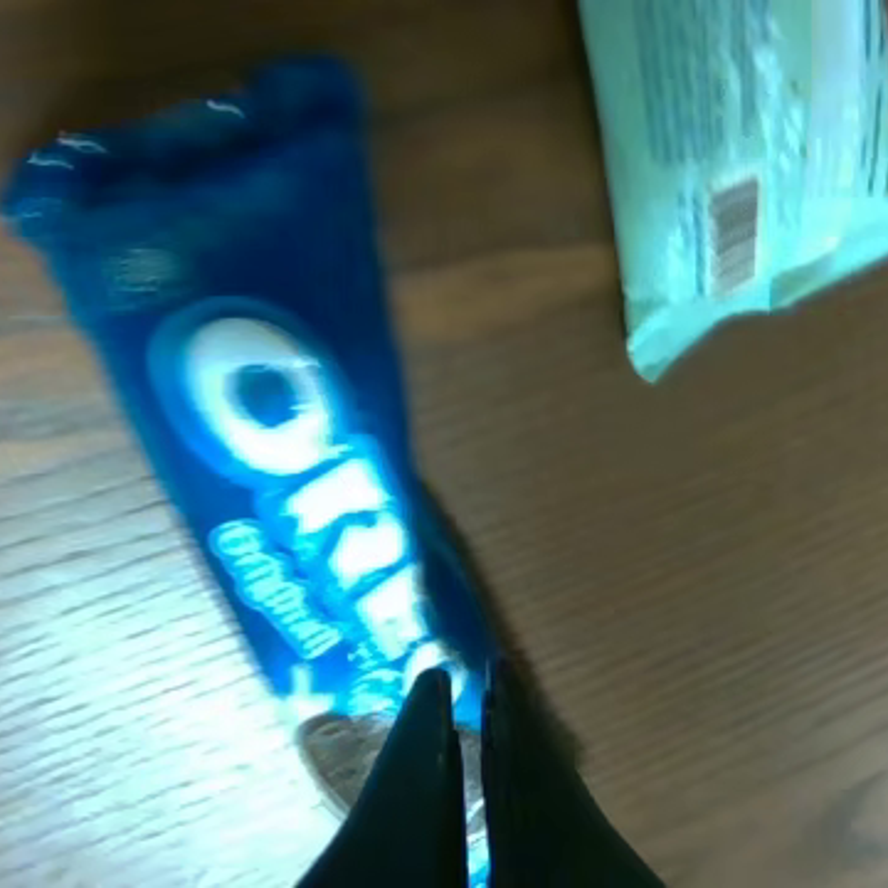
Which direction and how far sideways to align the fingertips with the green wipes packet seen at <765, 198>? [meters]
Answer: 0.07 metres right
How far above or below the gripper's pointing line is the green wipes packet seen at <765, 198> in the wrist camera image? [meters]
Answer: 0.05 metres up
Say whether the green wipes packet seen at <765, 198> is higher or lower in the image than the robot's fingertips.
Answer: higher
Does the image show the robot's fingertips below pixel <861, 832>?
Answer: no
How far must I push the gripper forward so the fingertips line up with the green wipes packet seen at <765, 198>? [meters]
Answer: 0.10 metres
